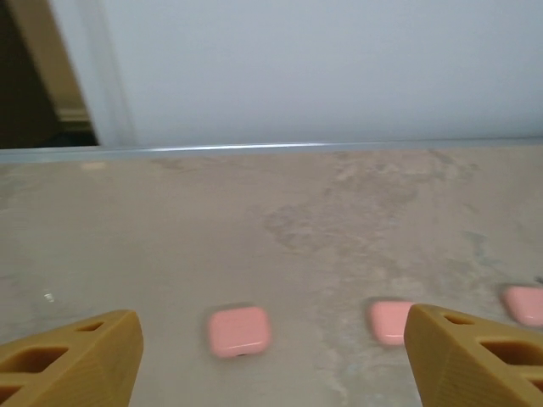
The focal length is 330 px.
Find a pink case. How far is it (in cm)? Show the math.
Pixel: (240, 330)
Opposite edges: (209, 336), (269, 327)
Apparent size = sqrt((269 - 209)^2 + (336 - 327)^2) = 61 px
Real size ≈ 5.8 cm
Depth = focal length * real size / apparent size = 330 * 5.8 / 61 = 31.4 cm
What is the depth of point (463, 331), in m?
0.073
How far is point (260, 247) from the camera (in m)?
0.409
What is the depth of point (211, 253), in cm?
39.8
